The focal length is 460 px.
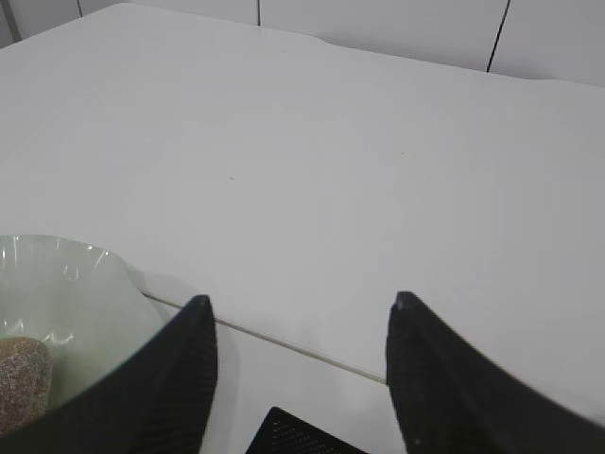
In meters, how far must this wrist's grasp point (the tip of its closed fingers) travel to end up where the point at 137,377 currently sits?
0.05

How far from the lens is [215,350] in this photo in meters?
0.11

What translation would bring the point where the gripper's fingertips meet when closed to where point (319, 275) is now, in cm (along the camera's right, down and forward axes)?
(1.4, 2.9, 25.7)

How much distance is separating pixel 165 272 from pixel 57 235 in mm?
111

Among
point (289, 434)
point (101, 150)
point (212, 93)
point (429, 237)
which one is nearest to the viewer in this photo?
point (289, 434)

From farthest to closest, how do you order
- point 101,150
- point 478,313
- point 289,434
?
point 101,150, point 478,313, point 289,434

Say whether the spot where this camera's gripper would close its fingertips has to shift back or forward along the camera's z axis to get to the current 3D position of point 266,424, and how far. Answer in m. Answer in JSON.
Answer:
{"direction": "forward", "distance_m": 0.050}

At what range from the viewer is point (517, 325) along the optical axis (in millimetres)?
346

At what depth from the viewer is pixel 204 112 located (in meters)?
0.59

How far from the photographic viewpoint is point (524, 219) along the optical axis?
444 mm

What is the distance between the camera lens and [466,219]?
1.448 feet

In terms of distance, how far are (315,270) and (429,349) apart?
295 mm

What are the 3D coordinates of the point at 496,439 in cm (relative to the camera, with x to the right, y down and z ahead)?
(2.5, 3.0, 6.2)

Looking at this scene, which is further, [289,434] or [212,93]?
[212,93]

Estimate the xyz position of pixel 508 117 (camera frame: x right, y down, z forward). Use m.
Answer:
(0.263, -0.118, 0.603)

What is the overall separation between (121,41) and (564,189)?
685 mm

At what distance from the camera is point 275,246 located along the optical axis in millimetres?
403

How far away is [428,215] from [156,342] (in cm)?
38.3

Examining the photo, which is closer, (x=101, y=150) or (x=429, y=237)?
(x=429, y=237)

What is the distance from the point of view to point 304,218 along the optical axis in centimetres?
43.3

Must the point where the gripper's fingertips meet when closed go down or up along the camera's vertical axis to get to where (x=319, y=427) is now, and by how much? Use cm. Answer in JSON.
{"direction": "down", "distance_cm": 10.6}

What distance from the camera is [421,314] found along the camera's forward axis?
0.337 feet

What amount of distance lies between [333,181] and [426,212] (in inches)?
3.94

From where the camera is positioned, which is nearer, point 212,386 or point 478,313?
point 212,386

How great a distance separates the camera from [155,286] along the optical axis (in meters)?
0.36

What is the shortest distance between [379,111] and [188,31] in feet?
1.33

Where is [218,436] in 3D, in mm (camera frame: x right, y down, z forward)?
(-50, 133, 274)
